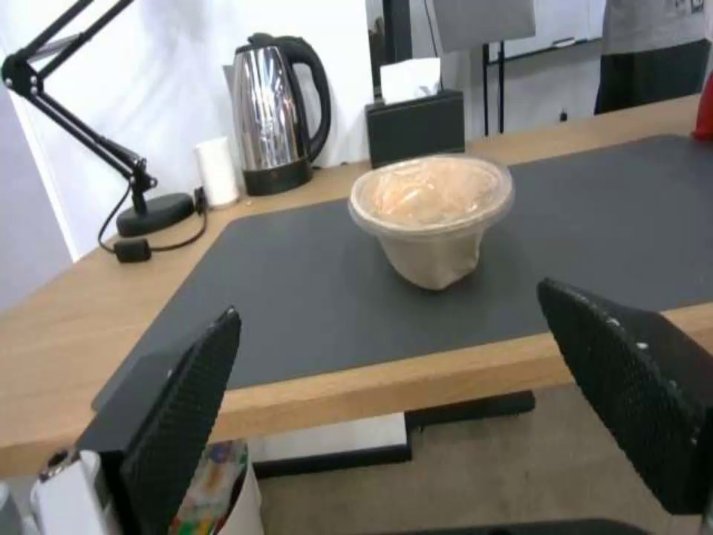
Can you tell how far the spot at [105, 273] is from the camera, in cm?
Roughly 54.5 cm from the viewpoint.
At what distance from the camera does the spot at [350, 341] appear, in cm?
Depth: 30.2 cm.
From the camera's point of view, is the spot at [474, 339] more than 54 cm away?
No
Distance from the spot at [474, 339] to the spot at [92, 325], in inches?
They're about 16.5 in apart.
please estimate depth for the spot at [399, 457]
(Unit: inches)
Roughly 49.3 in from the viewpoint.
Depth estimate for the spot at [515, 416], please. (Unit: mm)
It's about 1328 mm away.
